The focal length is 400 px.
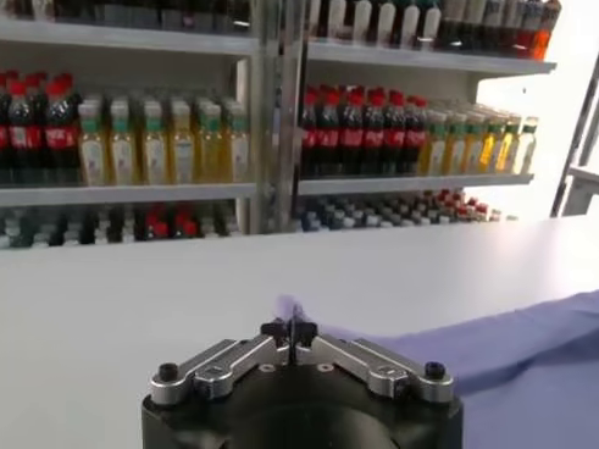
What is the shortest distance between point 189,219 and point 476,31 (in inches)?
39.54

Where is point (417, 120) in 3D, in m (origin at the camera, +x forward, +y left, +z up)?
(1.222, -0.344, 0.306)

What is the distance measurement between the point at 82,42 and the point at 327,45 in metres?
0.588

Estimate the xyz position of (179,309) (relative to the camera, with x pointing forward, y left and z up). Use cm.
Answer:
(37.9, 11.6, -8.2)

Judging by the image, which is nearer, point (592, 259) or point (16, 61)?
point (592, 259)

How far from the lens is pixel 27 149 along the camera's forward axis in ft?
2.840

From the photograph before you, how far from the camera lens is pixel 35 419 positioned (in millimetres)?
247

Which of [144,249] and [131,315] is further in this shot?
[144,249]

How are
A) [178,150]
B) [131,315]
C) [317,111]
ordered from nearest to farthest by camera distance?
[131,315] < [178,150] < [317,111]

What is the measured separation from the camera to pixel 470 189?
1832 millimetres

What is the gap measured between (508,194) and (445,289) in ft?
4.489

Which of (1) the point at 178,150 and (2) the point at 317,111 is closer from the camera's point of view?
(1) the point at 178,150

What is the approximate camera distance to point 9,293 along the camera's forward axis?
14.58 inches

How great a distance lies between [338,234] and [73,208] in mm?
926

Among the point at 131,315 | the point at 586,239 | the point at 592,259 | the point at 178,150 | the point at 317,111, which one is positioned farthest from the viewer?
the point at 317,111

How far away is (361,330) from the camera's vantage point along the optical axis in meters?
0.376

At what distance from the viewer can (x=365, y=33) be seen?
1.116 meters

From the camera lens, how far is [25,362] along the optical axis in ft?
0.952

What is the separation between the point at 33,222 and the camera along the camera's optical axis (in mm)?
1066

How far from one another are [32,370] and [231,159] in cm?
82.3

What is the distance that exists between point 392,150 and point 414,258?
0.743 metres

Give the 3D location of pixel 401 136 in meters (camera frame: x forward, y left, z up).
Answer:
(1.216, -0.297, 0.259)

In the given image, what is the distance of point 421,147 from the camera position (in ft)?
4.150
